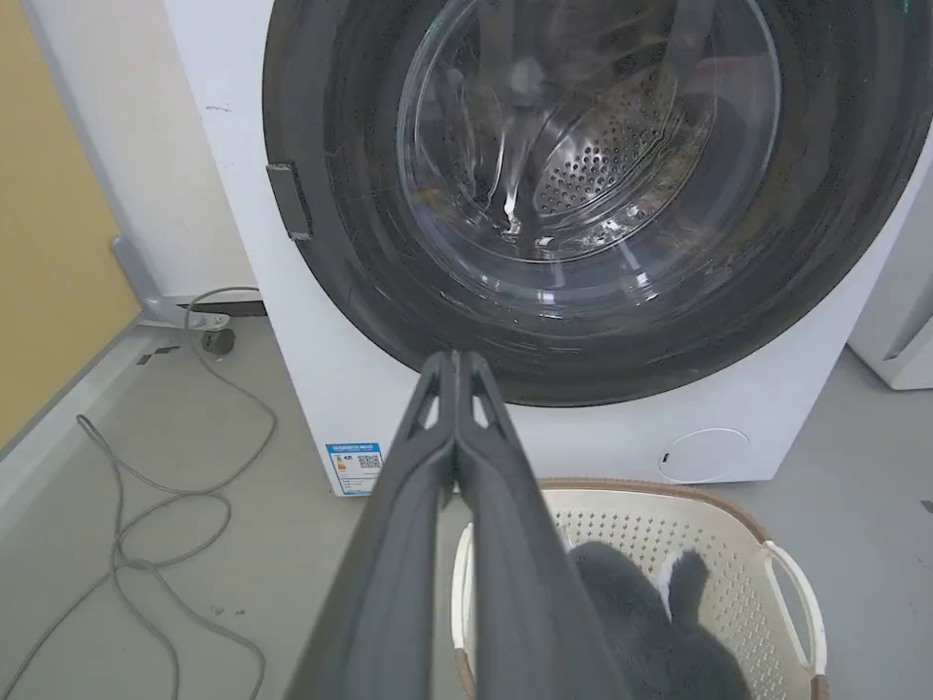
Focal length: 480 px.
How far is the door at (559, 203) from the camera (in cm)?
37.6
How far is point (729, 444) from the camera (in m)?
0.59
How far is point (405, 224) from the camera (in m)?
0.43
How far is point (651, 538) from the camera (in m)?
0.51
